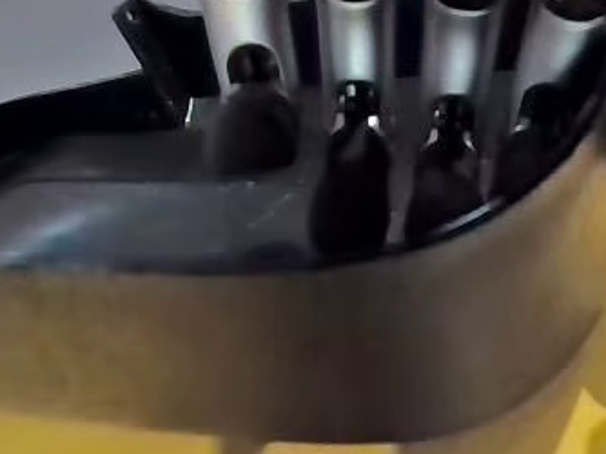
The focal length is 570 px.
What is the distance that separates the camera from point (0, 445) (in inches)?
5.82

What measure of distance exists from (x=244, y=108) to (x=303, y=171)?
0.044 ft

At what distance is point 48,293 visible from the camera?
72mm

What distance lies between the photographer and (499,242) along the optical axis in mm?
69

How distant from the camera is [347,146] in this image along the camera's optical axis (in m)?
0.083

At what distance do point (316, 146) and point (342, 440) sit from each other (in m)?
0.045

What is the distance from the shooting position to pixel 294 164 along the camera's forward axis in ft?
0.309

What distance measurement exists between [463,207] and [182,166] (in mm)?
146

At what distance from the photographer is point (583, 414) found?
100 millimetres

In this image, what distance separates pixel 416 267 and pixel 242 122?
43 millimetres

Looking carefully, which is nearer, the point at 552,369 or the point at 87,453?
the point at 552,369

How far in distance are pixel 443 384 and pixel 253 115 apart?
51 millimetres

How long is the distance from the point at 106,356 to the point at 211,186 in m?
0.034

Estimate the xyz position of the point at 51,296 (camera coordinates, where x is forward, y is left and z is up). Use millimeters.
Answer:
(72, 29, -8)

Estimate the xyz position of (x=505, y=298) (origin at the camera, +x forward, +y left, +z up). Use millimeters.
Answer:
(68, -25, -9)

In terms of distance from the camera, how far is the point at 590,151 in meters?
0.073

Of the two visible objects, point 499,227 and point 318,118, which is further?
point 318,118

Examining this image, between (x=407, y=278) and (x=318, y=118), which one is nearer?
(x=407, y=278)

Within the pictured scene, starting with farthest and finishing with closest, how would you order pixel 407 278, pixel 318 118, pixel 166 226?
pixel 166 226 → pixel 318 118 → pixel 407 278

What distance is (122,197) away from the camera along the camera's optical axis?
0.201m

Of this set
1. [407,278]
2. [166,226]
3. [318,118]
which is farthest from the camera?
[166,226]

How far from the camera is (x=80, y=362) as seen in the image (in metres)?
0.081

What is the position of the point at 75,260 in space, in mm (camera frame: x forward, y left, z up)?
(73, 27, -4)
